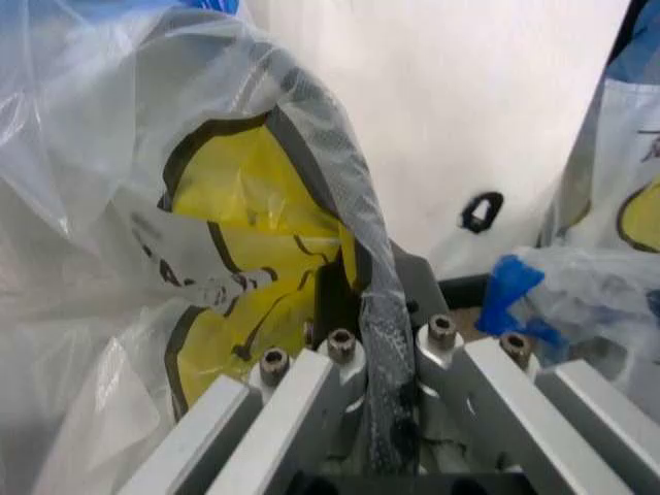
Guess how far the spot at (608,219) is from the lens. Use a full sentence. The estimated depth of the spot at (608,219) from the camera is 37.9cm.
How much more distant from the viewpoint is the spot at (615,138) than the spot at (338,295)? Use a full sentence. The spot at (615,138) sits deeper in the scene than the spot at (338,295), by 26.7cm.
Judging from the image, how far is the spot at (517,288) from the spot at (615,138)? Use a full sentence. From the spot at (517,288) to the spot at (615,138) it is 18.4cm.
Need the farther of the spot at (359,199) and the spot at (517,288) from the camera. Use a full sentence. Checking the spot at (359,199) against the spot at (517,288), the farther from the camera turns out to be the spot at (517,288).
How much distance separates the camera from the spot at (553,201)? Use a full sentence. The spot at (553,201) appears at a camera distance of 44.2cm.
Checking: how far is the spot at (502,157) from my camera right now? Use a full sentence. Measured from the camera, the spot at (502,157) is 40.5cm away.
